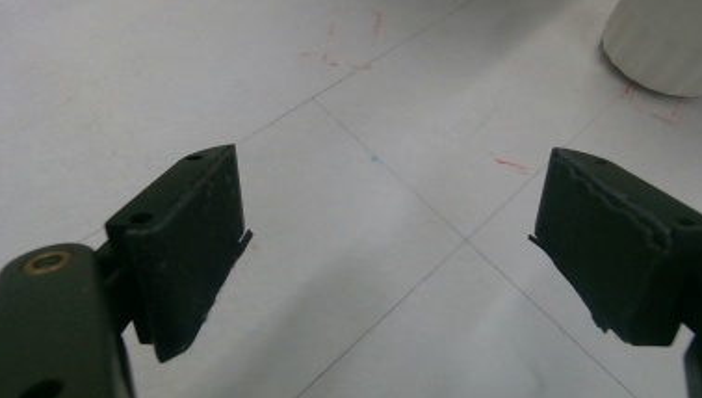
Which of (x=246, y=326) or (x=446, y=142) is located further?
(x=446, y=142)

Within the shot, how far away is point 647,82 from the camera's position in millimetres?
181

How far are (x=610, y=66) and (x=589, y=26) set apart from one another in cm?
2.9

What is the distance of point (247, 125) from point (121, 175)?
5.3cm

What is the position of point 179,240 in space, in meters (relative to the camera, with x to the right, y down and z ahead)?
(-0.032, 0.008, 0.075)

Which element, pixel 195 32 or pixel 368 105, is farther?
pixel 195 32

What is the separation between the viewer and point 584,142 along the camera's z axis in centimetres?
17.5

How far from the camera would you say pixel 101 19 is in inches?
8.16

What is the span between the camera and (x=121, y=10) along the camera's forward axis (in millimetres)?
211

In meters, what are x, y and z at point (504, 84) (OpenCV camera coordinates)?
(0.073, -0.054, 0.190)

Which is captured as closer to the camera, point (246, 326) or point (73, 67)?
point (246, 326)

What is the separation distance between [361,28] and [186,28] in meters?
0.088

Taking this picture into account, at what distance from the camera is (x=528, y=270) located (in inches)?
5.69

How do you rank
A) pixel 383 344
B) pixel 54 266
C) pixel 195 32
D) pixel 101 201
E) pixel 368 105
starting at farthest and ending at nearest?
pixel 195 32 → pixel 368 105 → pixel 101 201 → pixel 383 344 → pixel 54 266

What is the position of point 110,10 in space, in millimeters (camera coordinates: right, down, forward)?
(-123, -96, 211)

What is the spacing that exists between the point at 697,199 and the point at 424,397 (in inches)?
5.50

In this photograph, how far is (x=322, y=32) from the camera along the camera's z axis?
0.206 metres

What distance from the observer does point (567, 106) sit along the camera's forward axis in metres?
0.185

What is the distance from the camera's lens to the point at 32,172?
0.530ft

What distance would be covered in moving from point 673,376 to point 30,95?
0.893 feet

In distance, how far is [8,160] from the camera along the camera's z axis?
0.538 feet

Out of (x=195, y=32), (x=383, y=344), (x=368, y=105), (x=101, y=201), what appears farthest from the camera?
(x=195, y=32)

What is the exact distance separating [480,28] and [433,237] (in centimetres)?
12.4
